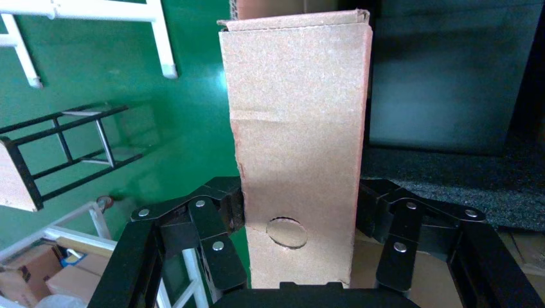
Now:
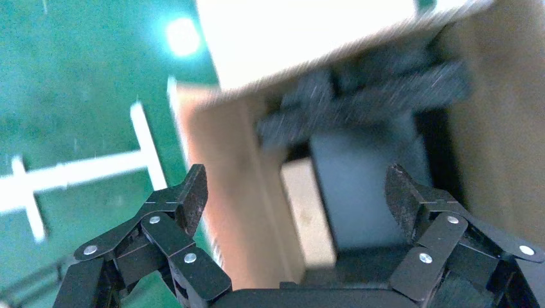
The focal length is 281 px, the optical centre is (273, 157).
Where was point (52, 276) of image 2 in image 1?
[48, 126]
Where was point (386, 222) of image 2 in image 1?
[445, 118]
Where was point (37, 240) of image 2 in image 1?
[30, 82]
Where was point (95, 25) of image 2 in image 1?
out of view
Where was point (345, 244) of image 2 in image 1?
[383, 136]
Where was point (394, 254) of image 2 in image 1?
[443, 155]
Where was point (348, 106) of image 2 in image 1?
out of view
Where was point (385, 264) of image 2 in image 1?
[432, 162]
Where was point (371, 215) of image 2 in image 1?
[429, 107]
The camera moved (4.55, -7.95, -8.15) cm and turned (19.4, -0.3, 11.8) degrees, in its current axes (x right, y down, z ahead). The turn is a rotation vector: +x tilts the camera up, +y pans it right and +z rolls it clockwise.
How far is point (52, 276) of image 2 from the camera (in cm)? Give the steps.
Match in image 1: (48, 126)
Lens distortion: small
Corrected for the turn = (48, 126) rotated by (-19.4, 0.3, -11.8) degrees = (48, 271)
Parallax in y = 271 - 276 = -5 px, too small to triangulate
Estimated depth ≈ 168.0 cm
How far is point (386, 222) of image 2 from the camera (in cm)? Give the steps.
Match in image 1: (445, 118)
Lens distortion: small
Corrected for the turn = (445, 118) rotated by (-19.4, 0.3, -11.8) degrees = (443, 179)
Parallax in x = 443 - 386 = 57 px
Pixels from centre = 443 - 273 = 170 px
Depth = (focal length * move right - pixels from centre * move ahead) / parallax = (281 * 4.55 - 170 * (-8.15)) / 57 = (1278.55 - (-1385.5)) / 57 = 2664.05 / 57 = 46.7 cm
